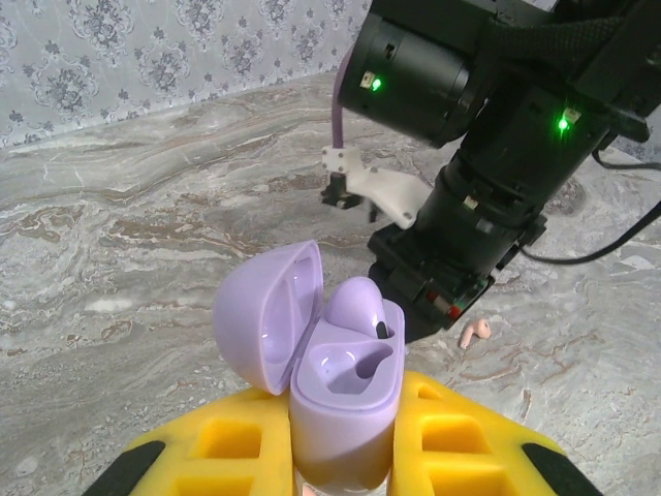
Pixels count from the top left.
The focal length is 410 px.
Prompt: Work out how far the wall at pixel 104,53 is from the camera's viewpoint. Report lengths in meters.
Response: 0.460 m

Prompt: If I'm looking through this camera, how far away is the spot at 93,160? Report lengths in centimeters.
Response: 43.1 cm

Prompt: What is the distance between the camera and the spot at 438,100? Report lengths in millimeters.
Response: 184 mm

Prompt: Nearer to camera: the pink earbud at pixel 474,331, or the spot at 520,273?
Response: the pink earbud at pixel 474,331

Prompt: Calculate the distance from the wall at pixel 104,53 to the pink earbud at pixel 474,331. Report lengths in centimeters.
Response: 49.5 cm

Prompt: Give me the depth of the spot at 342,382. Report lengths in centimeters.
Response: 8.0 cm

